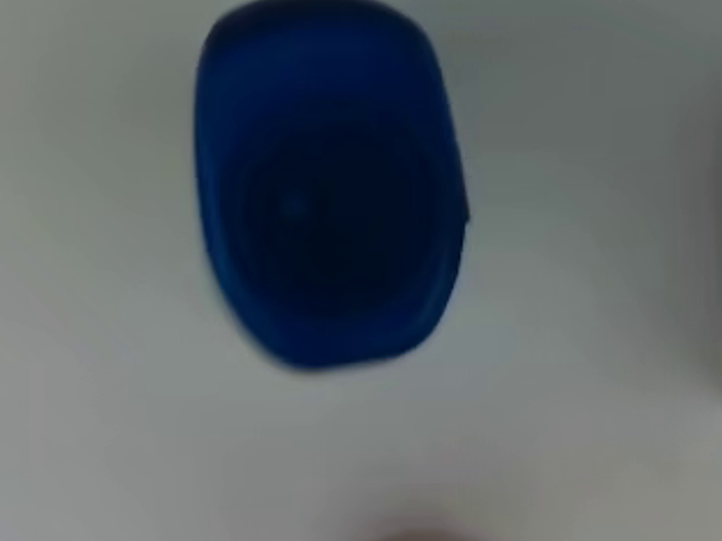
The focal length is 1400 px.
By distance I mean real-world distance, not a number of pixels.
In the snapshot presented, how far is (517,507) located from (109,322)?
0.100 meters

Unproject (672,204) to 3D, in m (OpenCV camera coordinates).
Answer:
(0.072, -0.015, 0.330)

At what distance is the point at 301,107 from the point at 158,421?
158 millimetres

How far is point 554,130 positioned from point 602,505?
0.085m

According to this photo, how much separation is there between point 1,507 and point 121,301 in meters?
0.052

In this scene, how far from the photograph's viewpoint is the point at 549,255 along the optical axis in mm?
327

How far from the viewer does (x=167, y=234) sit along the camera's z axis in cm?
31.9

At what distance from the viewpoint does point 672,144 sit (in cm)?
33.0

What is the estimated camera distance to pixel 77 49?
1.048 ft

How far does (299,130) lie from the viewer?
0.568ft

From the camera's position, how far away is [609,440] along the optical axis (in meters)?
0.325

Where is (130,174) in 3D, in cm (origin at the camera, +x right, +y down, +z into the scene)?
(-5.3, -2.2, 31.9)

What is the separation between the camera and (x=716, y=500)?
0.325 metres

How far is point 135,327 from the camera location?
12.48 inches

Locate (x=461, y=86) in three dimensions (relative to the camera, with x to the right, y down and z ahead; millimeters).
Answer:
(24, -43, 327)

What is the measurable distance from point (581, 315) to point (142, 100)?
0.368ft

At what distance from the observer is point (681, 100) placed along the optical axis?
0.331 m

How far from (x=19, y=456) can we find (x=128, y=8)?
10.5cm
